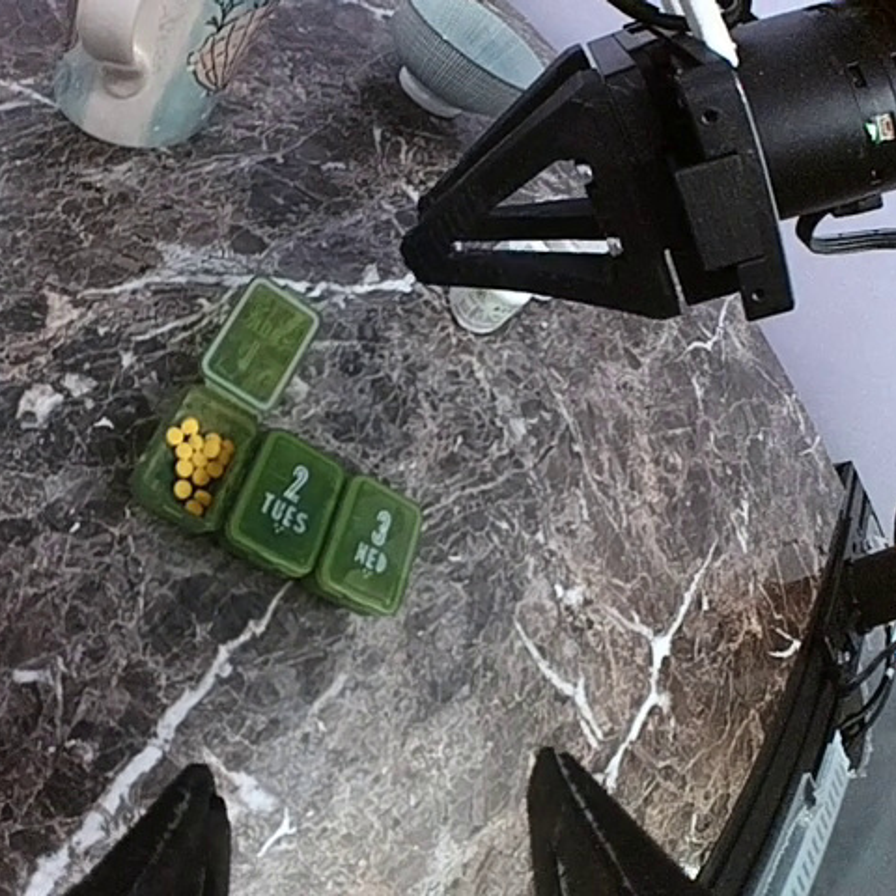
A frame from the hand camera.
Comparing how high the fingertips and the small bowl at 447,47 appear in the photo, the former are lower.
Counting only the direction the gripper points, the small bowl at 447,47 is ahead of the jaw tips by 30.3 cm.
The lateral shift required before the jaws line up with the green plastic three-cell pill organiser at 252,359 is 3.9 cm left.
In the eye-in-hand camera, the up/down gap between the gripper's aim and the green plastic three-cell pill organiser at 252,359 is 3.2 cm up.
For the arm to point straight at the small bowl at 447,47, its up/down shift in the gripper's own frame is 16.6 cm up.
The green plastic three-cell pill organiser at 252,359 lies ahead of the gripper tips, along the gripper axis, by 13.1 cm.
